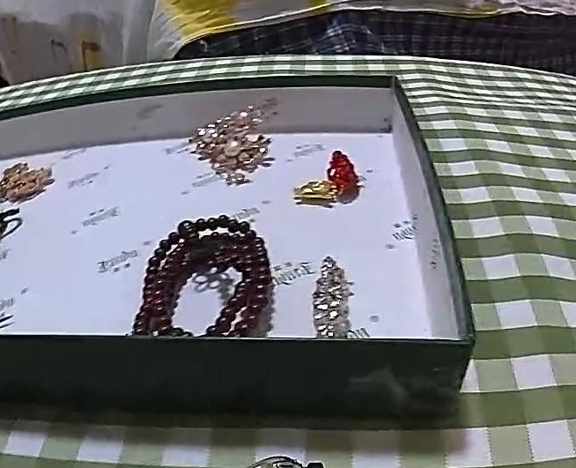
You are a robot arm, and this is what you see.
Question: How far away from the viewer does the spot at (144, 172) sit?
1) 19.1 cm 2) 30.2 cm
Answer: 2

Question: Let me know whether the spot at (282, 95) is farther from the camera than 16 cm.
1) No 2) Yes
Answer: 2

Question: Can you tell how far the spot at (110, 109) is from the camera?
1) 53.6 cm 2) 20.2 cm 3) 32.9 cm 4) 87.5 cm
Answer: 3

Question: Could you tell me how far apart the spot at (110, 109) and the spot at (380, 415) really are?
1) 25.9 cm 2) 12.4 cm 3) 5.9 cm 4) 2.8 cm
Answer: 1

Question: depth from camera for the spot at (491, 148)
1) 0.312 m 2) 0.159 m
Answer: 1

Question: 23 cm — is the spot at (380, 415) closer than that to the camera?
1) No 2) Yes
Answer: 2

